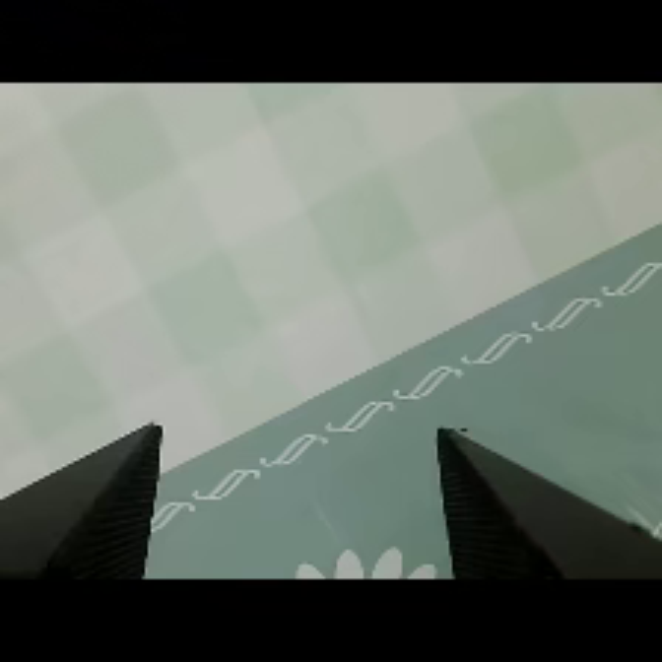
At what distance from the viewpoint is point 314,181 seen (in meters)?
0.31

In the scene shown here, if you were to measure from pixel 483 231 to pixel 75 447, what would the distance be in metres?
0.21

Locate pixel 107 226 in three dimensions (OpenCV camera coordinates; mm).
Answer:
(-87, -51, 309)

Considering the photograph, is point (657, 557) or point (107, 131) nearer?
point (657, 557)

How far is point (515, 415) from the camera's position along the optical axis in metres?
0.33

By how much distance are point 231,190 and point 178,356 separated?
7.8cm

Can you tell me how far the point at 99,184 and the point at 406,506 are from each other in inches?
8.02

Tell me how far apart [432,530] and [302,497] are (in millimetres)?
65

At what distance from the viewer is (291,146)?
306 millimetres

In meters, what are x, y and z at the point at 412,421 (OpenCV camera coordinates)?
(0.048, 0.037, 0.332)

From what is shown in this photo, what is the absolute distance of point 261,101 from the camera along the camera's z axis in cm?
30.2

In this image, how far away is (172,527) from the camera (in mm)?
336

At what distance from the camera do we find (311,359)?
1.065 ft

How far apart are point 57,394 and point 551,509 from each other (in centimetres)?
27.5

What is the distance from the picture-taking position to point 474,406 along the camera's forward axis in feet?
1.09

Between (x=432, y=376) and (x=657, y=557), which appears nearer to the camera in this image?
(x=657, y=557)

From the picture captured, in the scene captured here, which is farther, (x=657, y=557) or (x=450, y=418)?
(x=450, y=418)

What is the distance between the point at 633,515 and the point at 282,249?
21.3 cm

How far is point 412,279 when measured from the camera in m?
0.32

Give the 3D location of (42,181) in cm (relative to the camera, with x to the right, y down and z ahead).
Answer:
(-11.4, -6.9, 30.4)

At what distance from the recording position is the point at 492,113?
0.31 metres
